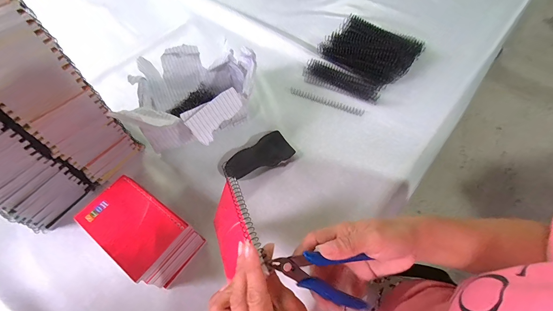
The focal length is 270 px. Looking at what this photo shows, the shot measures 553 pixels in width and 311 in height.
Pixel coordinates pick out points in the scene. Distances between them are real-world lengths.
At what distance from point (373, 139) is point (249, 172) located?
9.01 inches

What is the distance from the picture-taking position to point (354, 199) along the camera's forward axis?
0.418 meters

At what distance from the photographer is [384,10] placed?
0.708m

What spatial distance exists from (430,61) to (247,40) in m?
0.419

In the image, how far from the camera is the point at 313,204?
41.4 centimetres

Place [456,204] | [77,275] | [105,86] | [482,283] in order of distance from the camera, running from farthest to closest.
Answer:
1. [456,204]
2. [105,86]
3. [77,275]
4. [482,283]

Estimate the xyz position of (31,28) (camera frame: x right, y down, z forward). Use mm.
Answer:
(-262, -135, 283)

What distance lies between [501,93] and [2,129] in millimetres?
1853

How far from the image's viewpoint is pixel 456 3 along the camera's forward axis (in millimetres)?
791

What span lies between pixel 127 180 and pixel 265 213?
20.4cm

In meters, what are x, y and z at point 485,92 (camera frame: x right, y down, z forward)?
(1.075, -0.323, 1.367)

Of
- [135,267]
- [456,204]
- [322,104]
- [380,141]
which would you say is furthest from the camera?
[456,204]

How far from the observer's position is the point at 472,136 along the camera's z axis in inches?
52.65

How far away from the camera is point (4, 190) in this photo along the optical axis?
1.135 ft

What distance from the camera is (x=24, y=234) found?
412 mm

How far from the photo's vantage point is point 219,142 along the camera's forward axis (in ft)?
1.622

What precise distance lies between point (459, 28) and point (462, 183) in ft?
2.468

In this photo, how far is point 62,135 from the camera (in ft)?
1.195

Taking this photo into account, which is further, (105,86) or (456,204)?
(456,204)

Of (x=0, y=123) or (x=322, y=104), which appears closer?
(x=0, y=123)

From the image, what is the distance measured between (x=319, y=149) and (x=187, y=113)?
0.231m

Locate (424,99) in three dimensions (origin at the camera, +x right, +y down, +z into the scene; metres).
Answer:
(0.295, -0.110, 0.528)

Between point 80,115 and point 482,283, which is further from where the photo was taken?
point 80,115
